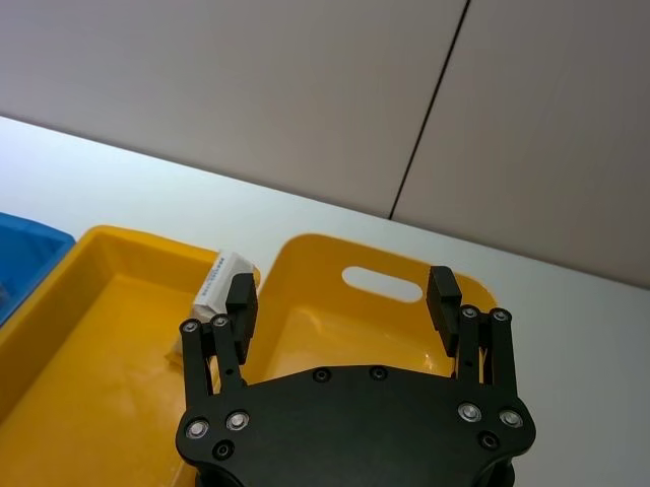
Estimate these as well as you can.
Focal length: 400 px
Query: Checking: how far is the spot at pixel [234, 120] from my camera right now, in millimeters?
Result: 506
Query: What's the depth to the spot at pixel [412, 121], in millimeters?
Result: 449
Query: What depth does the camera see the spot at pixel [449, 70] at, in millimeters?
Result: 398
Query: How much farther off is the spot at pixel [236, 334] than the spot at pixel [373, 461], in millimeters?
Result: 57
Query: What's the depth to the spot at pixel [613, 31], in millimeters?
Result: 343
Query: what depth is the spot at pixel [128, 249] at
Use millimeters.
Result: 396
